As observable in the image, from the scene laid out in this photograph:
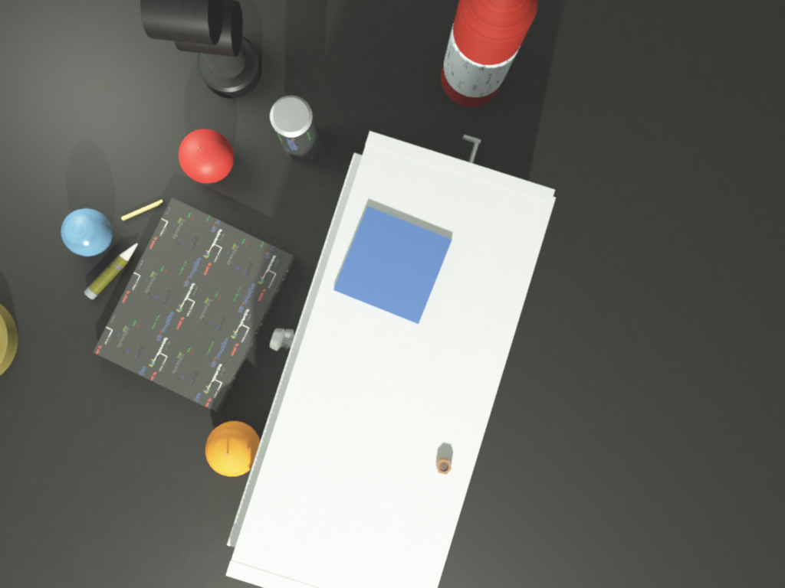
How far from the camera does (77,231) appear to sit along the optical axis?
3.035 ft

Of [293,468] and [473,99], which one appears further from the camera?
[473,99]

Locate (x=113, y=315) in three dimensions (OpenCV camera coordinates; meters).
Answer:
(-0.385, 0.030, 0.962)

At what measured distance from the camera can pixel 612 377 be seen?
3.266 ft

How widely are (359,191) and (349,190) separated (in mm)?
22

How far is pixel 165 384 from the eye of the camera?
958mm

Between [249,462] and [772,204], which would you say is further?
[772,204]

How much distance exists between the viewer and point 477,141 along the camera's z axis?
1004 mm

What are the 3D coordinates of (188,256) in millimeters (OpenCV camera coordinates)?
(-284, -52, 969)

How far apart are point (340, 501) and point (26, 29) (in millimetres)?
807

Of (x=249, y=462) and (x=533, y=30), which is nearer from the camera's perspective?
(x=249, y=462)

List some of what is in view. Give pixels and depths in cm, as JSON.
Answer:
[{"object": "marker", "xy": [109, 273], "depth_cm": 97.2}]

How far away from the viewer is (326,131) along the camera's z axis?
100.7 cm

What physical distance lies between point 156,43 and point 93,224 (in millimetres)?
287

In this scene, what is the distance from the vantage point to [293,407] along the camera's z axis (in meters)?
0.781

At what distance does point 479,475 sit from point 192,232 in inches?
20.80

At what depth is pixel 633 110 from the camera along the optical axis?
101.9 centimetres

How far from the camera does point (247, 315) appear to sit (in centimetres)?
96.6
